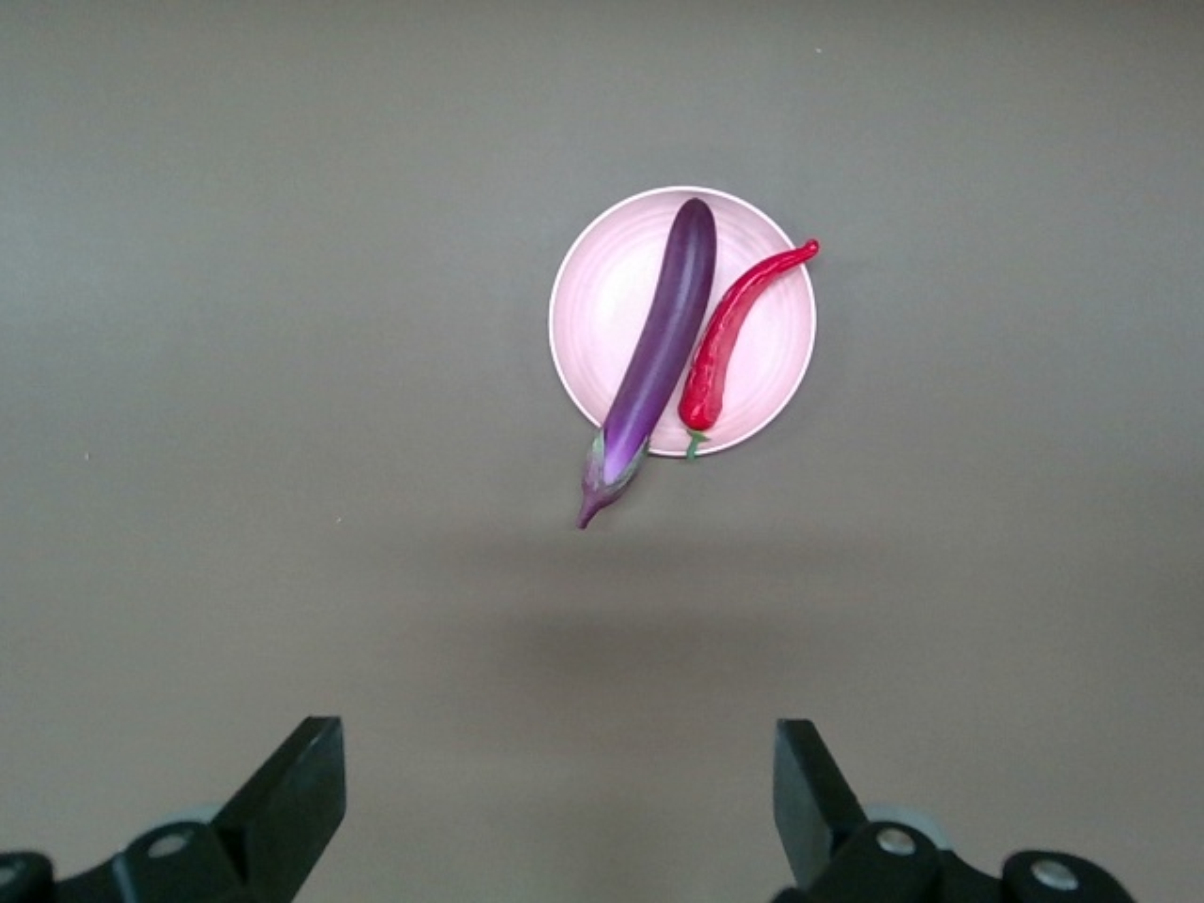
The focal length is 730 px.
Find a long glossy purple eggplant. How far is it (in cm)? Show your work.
Position in the image: (616, 456)
Edges: (601, 509), (710, 210)
Apparent size = √((710 − 601)² + (509 − 210)²) = 318 px
True size ≈ 23.6 cm
Depth = focal length × true size ÷ apparent size = 730 × 23.6 ÷ 318 = 54.2 cm
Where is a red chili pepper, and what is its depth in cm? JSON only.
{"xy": [700, 405], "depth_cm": 54.2}
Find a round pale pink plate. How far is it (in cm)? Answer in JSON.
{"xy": [608, 273], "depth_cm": 55.2}
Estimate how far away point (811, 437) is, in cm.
56.6
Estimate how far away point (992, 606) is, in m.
0.576
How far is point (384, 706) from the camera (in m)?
0.618
